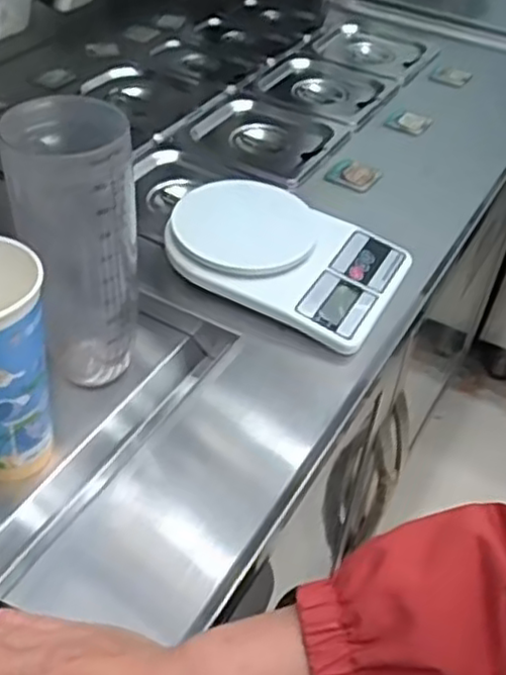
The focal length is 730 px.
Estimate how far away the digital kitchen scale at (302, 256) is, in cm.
67.8
